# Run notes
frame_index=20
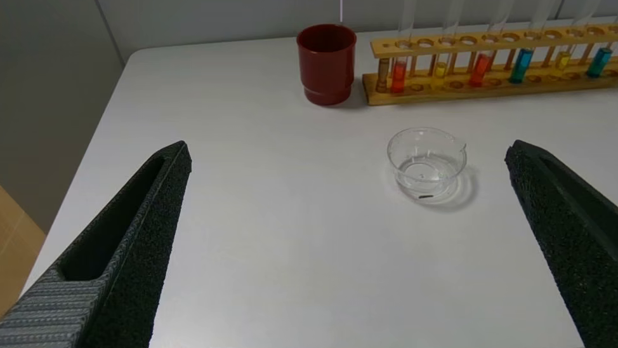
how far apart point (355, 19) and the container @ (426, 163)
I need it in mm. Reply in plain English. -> Roughly 350mm.
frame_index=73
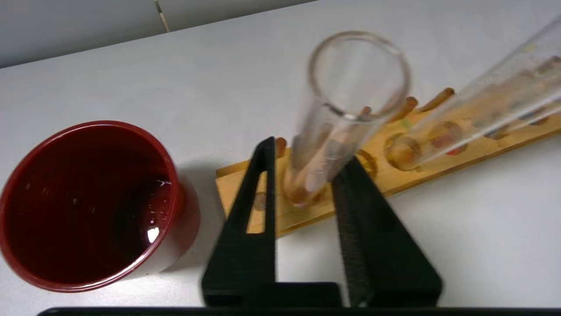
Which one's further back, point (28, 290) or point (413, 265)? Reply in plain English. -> Point (28, 290) is further away.
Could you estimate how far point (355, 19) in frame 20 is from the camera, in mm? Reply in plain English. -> Somewhere near 719mm.
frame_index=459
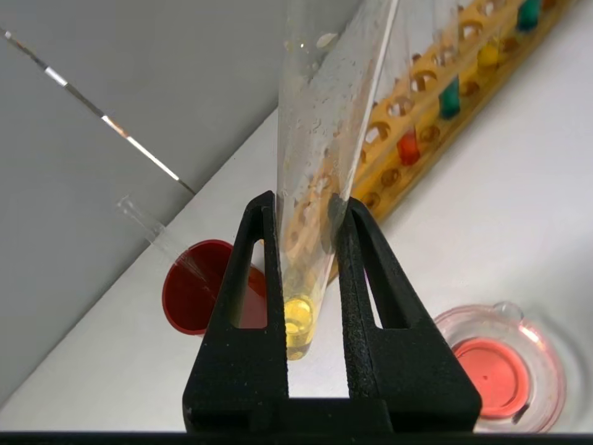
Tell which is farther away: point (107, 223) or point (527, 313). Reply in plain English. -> The more distant is point (107, 223).
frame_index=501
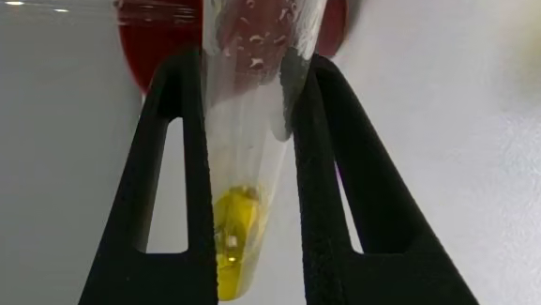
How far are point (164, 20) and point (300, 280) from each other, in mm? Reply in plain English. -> Just about 179mm.
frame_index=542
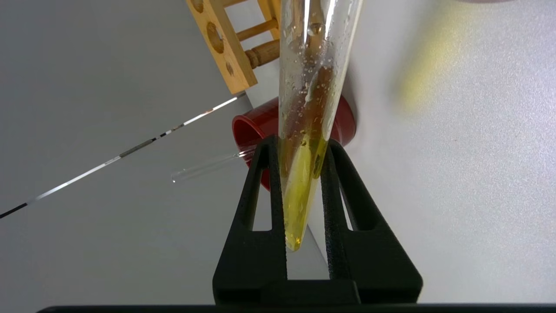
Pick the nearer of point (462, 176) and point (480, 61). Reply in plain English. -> Looks like point (480, 61).
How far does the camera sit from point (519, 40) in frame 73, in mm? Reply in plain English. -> 298mm or so.
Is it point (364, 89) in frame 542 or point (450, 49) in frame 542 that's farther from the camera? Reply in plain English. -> I think point (364, 89) in frame 542.
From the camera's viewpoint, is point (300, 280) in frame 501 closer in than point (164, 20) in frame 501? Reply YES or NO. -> NO
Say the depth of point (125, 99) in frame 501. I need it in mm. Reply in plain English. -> Around 485mm.
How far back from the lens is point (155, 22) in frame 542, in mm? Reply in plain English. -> Roughly 368mm.
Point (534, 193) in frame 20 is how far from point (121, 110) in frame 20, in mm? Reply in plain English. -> Approximately 607mm.
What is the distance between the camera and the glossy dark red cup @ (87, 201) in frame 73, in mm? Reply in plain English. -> Maybe 176mm.
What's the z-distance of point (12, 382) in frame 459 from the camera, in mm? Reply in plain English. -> Around 476mm.
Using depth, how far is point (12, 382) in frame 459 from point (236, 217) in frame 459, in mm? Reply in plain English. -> Looks like 355mm.
